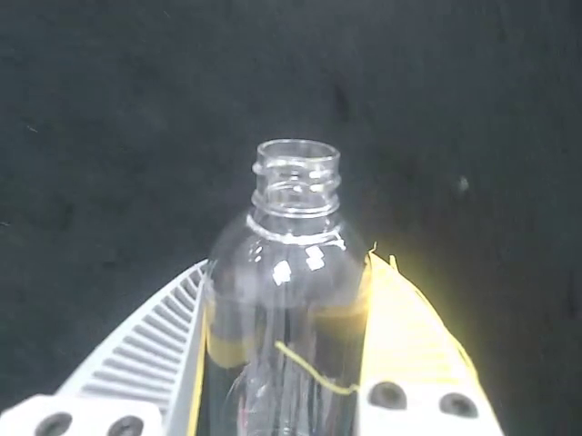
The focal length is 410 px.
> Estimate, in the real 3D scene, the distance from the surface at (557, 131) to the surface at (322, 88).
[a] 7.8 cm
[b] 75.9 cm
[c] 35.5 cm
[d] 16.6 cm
[d] 16.6 cm
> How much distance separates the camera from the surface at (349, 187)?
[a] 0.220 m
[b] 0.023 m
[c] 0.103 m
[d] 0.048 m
[a] 0.220 m
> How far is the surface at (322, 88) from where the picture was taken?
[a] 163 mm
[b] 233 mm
[b] 233 mm
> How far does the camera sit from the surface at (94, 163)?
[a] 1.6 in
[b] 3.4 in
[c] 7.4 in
[c] 7.4 in
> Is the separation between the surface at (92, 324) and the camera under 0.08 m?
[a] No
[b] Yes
[a] No
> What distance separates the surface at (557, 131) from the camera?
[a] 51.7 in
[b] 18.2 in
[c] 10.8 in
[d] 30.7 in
[c] 10.8 in
